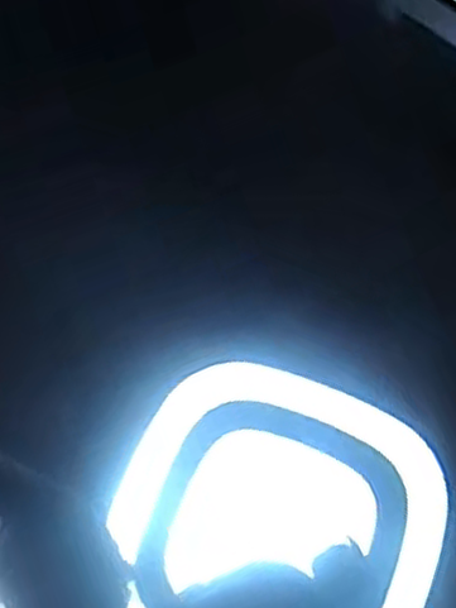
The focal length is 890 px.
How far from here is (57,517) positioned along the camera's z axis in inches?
35.32

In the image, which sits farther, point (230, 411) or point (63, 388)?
point (230, 411)

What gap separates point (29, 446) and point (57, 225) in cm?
21.0

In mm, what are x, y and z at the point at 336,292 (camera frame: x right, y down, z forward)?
(107, -11, 869)

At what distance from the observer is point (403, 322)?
0.87 meters

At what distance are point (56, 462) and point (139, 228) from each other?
243 millimetres

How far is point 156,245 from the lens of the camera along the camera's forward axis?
851 millimetres

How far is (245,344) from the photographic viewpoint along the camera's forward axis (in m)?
0.94

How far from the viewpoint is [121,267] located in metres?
0.85

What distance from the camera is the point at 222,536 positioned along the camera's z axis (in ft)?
6.34

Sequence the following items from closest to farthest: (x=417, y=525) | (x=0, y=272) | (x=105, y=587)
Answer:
(x=0, y=272), (x=105, y=587), (x=417, y=525)

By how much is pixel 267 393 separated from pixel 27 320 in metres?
1.15

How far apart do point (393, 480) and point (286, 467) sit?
230 mm

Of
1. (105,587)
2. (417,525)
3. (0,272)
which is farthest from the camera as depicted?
(417,525)

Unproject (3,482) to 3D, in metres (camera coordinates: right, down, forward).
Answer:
(-0.199, 0.158, 0.825)

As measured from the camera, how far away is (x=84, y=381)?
88.3 cm

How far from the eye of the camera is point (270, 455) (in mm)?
1927

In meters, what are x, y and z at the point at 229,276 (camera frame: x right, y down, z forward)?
(0.002, -0.027, 0.874)

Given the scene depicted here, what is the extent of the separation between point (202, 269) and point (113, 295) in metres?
0.09

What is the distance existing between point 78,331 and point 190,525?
117.8 cm

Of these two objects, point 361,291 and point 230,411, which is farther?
point 230,411

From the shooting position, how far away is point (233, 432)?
6.334 ft

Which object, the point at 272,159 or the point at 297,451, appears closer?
the point at 272,159
